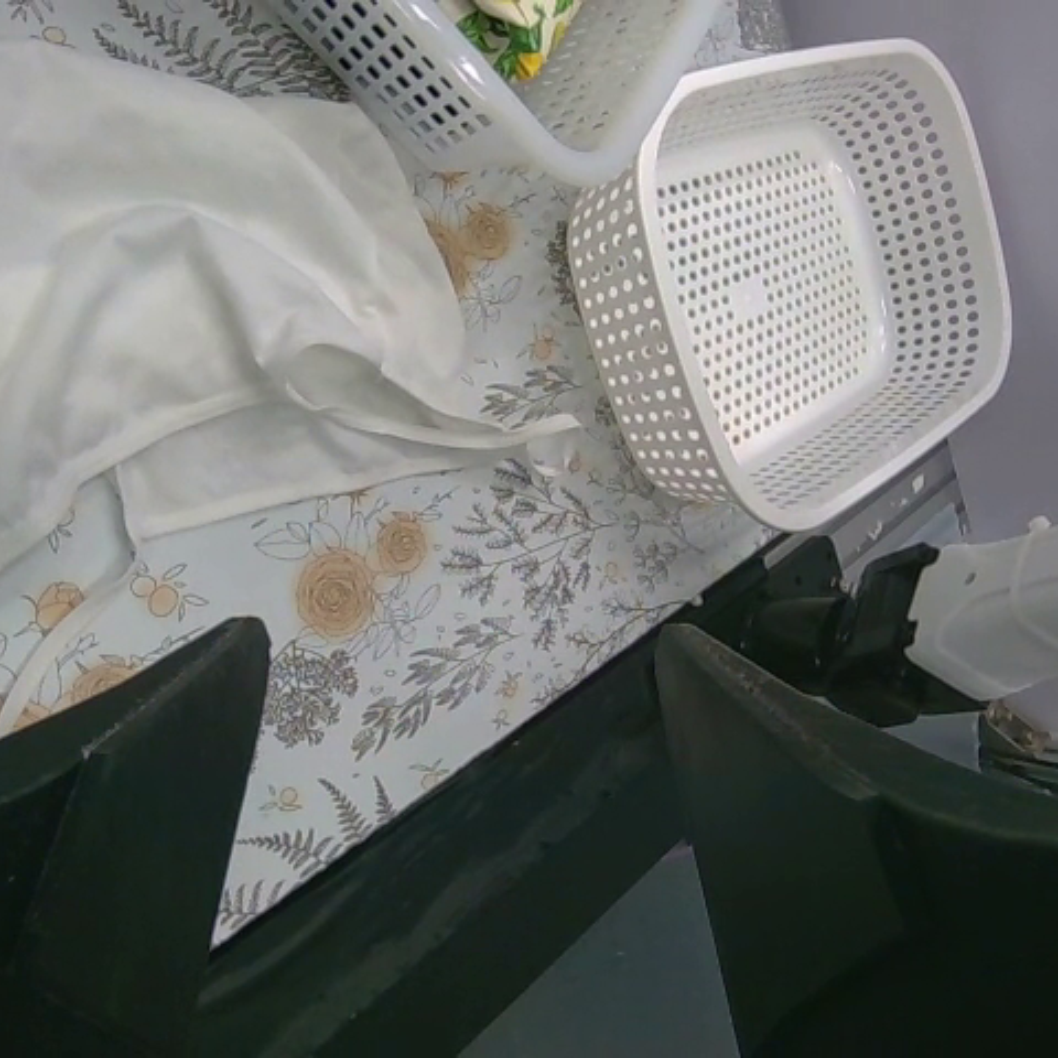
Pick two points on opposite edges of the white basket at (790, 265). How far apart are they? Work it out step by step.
Physical size ≈ 23.9 cm
Opposite edges: (738, 65), (848, 505)
Size in the image = √((848 - 738)² + (505 - 65)²) = 454 px
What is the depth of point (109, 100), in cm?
31.8
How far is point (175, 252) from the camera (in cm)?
33.0
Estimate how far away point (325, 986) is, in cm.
38.4
